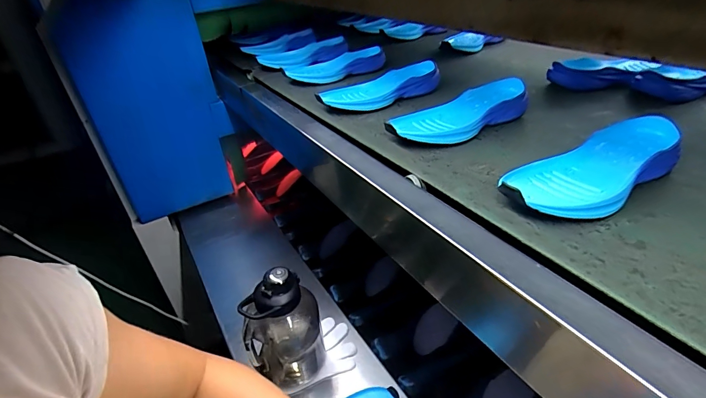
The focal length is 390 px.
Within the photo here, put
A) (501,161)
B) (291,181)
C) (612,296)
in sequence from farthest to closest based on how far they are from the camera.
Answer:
1. (291,181)
2. (501,161)
3. (612,296)

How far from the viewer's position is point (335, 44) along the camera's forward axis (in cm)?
86.6

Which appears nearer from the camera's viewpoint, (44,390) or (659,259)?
(44,390)

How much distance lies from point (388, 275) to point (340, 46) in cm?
52.7

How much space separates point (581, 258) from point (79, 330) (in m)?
0.38

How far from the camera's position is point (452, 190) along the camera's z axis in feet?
1.48

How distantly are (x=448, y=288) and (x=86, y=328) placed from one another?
62.7cm

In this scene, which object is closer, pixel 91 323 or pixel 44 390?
pixel 44 390

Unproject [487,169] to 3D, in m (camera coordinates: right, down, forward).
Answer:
(0.169, -0.037, 0.482)

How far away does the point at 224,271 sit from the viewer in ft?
3.15

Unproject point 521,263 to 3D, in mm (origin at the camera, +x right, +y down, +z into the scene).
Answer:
(148, 57, 337)

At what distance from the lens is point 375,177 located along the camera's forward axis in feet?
1.54

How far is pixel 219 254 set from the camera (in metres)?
0.97

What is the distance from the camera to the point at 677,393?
0.781ft

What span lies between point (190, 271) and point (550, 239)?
3.330ft

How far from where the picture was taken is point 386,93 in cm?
65.8

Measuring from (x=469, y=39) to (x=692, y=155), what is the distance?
1.822ft

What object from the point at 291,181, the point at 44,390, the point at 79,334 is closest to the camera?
the point at 44,390

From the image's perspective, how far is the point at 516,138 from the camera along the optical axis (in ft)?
1.79

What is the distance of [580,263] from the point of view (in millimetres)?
343

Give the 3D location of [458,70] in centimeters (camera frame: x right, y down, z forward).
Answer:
(22.2, -26.9, 81.2)

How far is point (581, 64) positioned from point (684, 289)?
19.55 inches

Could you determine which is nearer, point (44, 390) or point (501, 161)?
point (44, 390)
